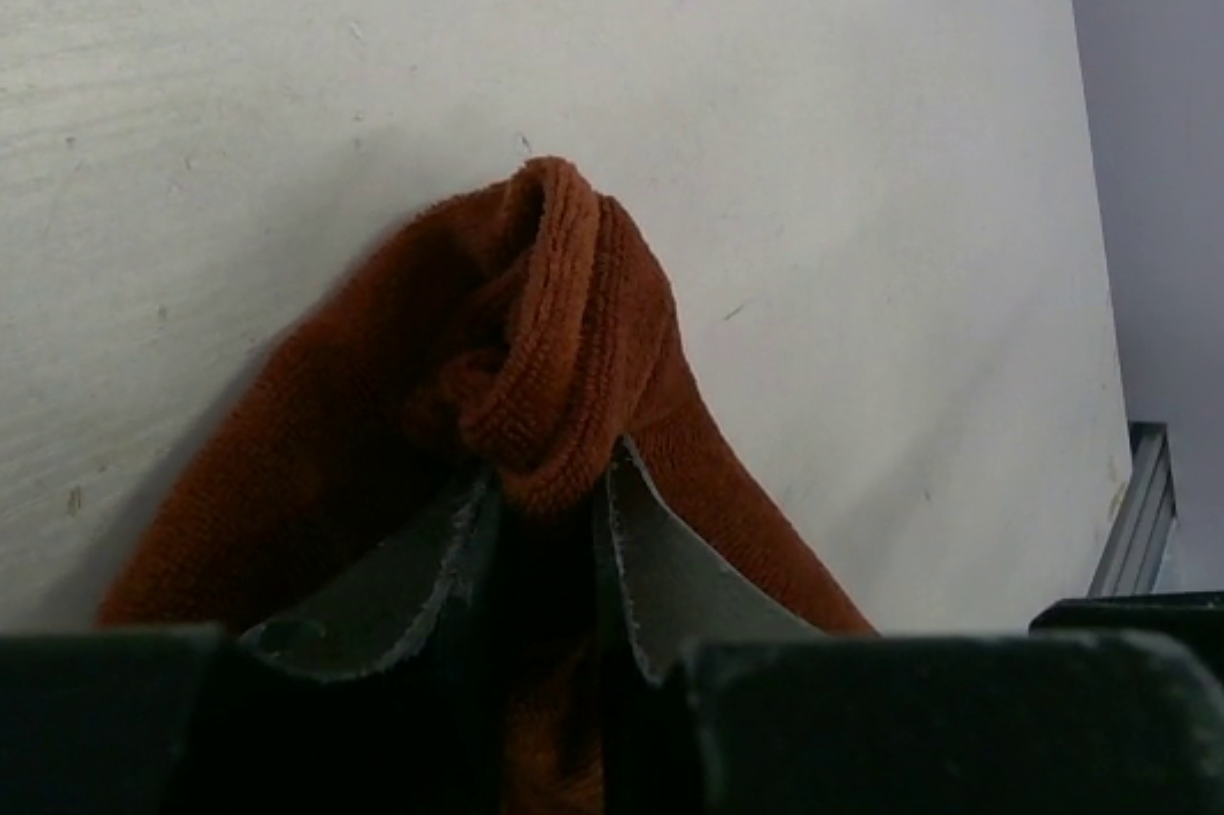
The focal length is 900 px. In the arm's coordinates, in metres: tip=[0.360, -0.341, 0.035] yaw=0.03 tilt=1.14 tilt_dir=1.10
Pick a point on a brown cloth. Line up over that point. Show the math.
Brown cloth: pixel (507, 334)
Going straight down, the gripper lands at: (460, 435)
Gap right in the picture ≈ -0.019 m (measured in the arm's xy plane; from this camera angle, the point appears right of the landing spot)
Gap up in the picture ≈ 0.017 m
Picture right, in the arm's axes = (cos(yaw), sin(yaw)) = (cos(0.03), sin(0.03)) = (1.000, 0.030)
Picture up, in the arm's axes = (-sin(yaw), cos(yaw)) = (-0.030, 1.000)
Move = gap right · picture right + gap up · picture up = -0.019 · (1.000, 0.030) + 0.017 · (-0.030, 1.000) = (-0.020, 0.016) m
Target = tip + move = (0.360, -0.341) + (-0.020, 0.016) = (0.340, -0.325) m
Length of the move = √((-0.020)² + 0.016²) = 0.026 m
Lined up before moving (within 0.02 m)? 0.026 ≥ 0.02, so no
